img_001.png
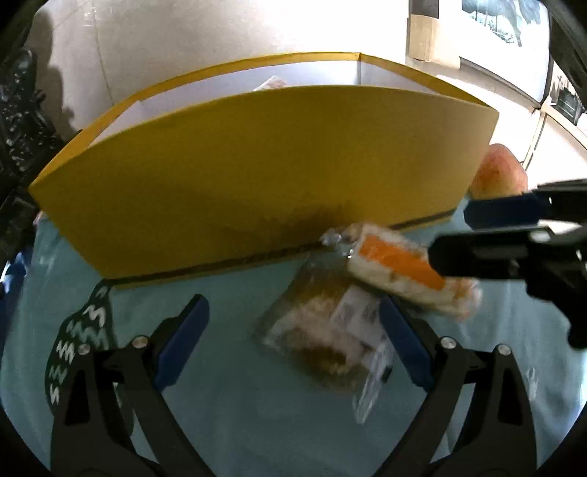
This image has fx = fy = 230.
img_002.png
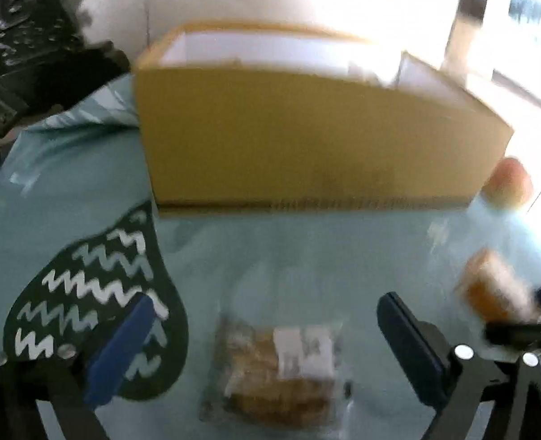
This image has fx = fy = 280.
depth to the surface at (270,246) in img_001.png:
14.4cm
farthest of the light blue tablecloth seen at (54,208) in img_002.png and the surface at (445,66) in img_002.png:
the surface at (445,66) in img_002.png
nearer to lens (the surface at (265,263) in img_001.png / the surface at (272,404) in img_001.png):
the surface at (272,404) in img_001.png
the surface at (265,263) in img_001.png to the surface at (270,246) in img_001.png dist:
2.0cm
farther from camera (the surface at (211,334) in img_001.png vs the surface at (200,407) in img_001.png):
the surface at (211,334) in img_001.png
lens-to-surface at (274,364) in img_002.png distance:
12.9cm
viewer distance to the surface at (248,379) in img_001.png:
11.2cm
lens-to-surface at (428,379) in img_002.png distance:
6.4cm
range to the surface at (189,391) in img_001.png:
10.4cm
